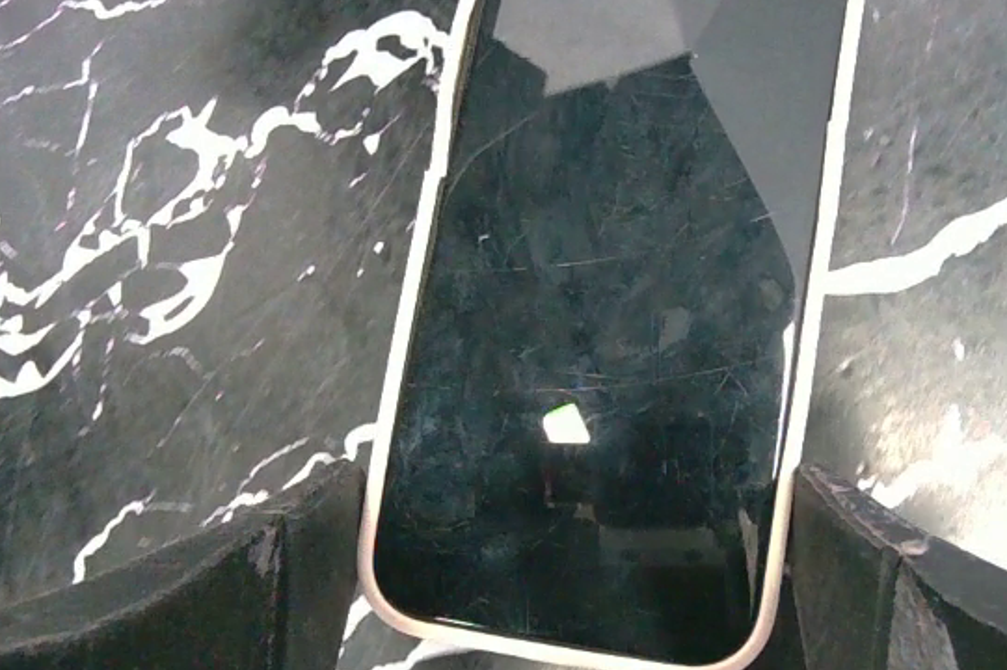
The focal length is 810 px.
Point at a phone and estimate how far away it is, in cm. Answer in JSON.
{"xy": [590, 421], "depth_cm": 14.7}
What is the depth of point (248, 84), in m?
0.19
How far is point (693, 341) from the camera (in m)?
0.15
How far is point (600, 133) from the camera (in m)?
0.16
